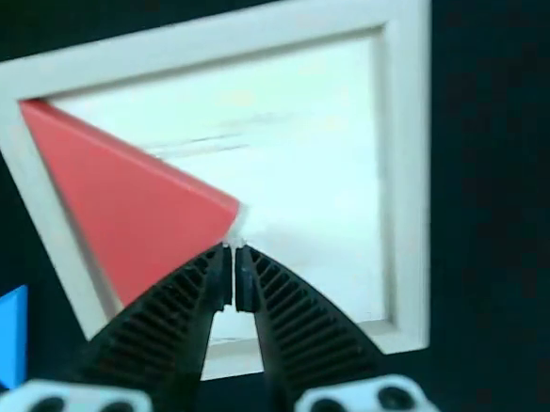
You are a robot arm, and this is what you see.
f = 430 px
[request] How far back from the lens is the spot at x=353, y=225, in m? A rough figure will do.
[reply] 0.15 m
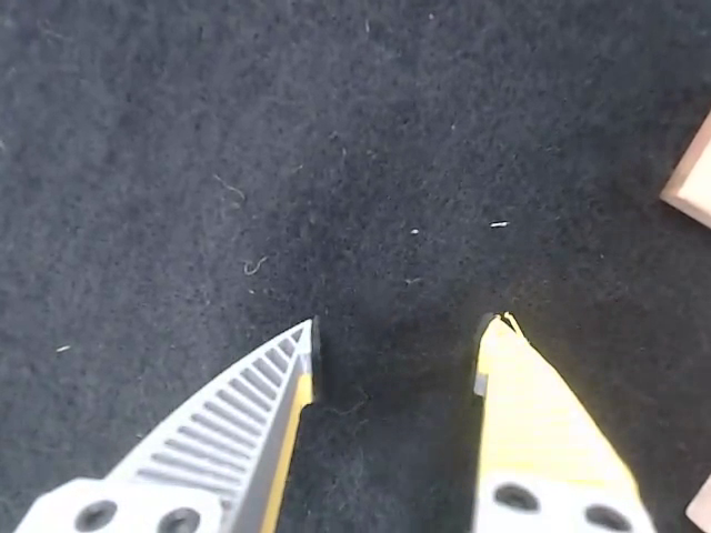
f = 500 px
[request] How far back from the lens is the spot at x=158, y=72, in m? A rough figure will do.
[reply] 0.12 m
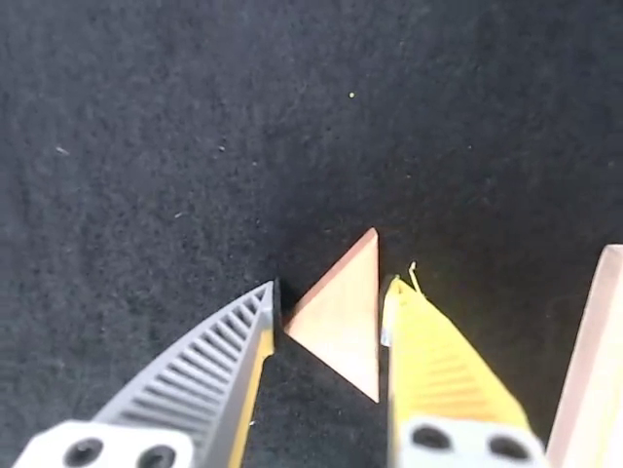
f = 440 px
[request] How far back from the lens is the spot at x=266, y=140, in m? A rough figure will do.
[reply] 0.10 m
